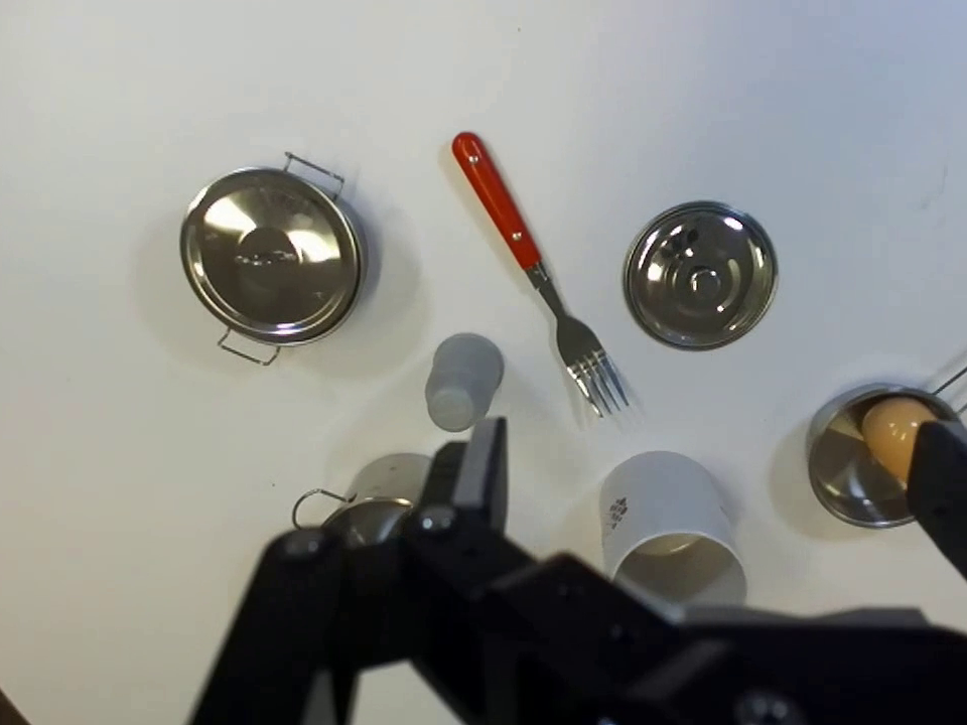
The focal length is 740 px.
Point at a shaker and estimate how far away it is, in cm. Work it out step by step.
Pixel: (465, 376)
Opposite edges: (431, 373), (494, 391)
Apparent size = √((494 − 431)² + (391 − 373)²) = 66 px
Real size ≈ 3.6 cm
Distance = focal length × real size / apparent size = 740 × 3.6 / 66 = 40.4 cm
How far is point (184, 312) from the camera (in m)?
0.461
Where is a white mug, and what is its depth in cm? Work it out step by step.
Pixel: (671, 557)
Opposite edges: (666, 451), (676, 603)
Apparent size = √((676 − 666)² + (603 − 451)²) = 152 px
Real size ≈ 9.3 cm
Distance = focal length × real size / apparent size = 740 × 9.3 / 152 = 45.3 cm
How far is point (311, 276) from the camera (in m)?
0.416
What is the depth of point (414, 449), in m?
0.488
